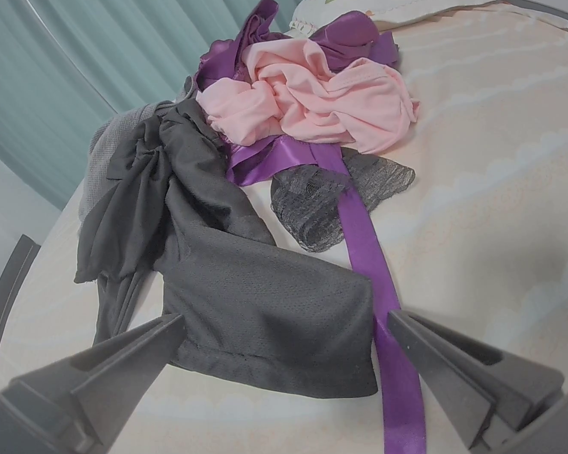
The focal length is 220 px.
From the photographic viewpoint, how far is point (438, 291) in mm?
94

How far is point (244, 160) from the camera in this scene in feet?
0.704

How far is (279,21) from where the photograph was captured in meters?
0.932

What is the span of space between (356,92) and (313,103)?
0.037m

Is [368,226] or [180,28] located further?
[180,28]

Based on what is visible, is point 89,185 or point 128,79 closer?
point 89,185

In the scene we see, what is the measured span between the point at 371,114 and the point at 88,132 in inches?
80.29

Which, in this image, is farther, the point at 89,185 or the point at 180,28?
the point at 180,28

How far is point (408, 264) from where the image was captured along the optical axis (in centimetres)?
10.8

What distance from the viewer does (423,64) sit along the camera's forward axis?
193mm

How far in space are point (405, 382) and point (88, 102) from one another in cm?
198.1

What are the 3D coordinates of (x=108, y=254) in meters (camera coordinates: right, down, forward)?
(-0.169, 0.030, 0.180)

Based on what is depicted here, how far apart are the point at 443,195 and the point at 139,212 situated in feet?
0.831

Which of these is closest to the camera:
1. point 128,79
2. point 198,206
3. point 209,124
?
point 198,206

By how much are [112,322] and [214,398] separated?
0.145m

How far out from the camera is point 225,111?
0.628ft

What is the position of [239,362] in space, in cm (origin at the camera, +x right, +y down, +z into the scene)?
(-2.4, 7.6, 11.3)

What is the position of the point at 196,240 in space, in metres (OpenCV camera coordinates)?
(-0.065, 0.011, 0.158)

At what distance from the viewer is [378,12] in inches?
10.95

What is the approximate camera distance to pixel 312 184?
0.154m

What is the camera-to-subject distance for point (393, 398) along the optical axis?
0.079 m

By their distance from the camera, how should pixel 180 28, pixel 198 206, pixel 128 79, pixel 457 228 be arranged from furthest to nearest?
pixel 128 79, pixel 180 28, pixel 198 206, pixel 457 228

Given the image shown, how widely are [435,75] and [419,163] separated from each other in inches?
5.57
